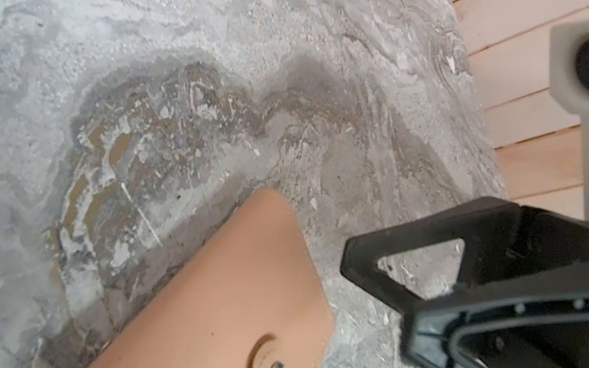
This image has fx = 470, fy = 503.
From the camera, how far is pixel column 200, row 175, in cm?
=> Maybe 18.9 centimetres.
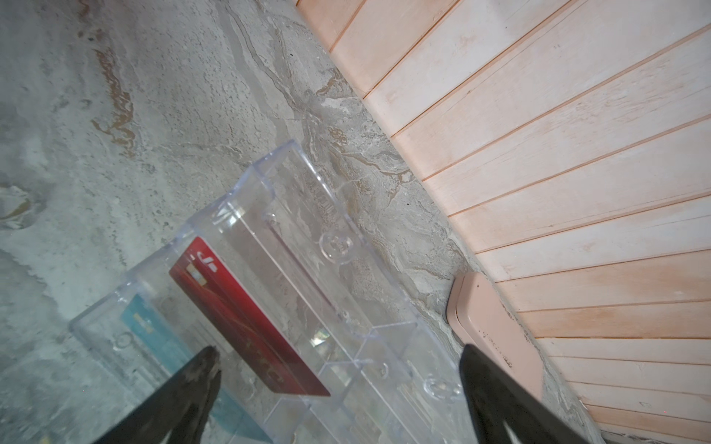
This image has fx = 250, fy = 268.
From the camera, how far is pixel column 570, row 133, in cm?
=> Maybe 26.9 centimetres.
